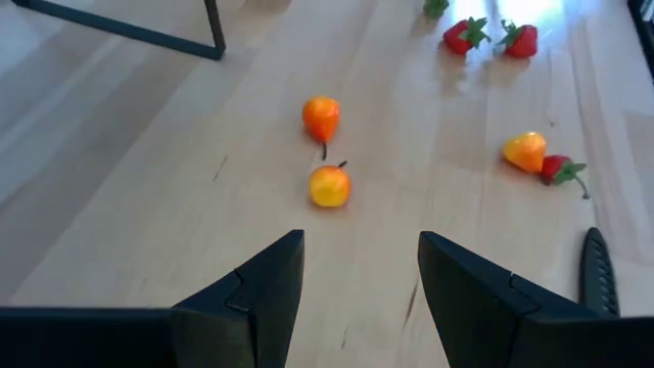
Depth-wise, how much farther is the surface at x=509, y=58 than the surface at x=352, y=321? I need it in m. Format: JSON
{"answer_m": 0.157}
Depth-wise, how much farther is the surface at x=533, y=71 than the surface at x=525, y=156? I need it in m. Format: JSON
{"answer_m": 0.089}
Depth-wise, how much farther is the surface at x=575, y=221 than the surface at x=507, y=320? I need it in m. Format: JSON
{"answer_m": 0.205}
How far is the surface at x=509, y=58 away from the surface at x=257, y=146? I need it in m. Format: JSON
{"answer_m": 0.300}
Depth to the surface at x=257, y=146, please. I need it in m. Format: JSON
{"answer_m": 0.273}
